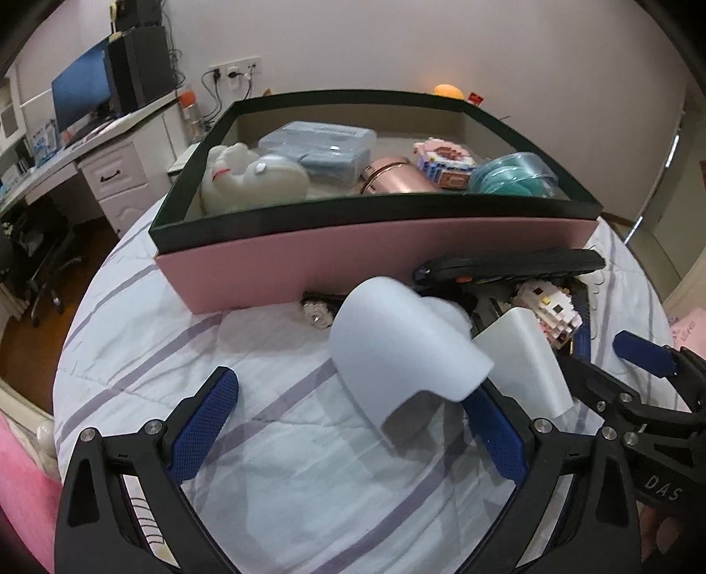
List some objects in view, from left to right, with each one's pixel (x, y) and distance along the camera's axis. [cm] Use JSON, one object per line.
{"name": "white animal figurine", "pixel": [238, 177], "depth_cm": 14.1}
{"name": "pink and green box", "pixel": [270, 254], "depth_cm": 11.2}
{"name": "clear plastic box", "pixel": [332, 154], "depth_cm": 18.4}
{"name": "rose gold cylinder", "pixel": [388, 175], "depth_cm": 14.3}
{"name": "white curved plastic object", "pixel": [388, 345], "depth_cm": 8.4}
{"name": "teal round container", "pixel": [520, 174], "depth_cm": 15.4}
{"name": "white curved plastic object", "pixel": [526, 369], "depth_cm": 8.5}
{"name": "white animal figurine", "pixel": [553, 307], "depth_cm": 10.8}

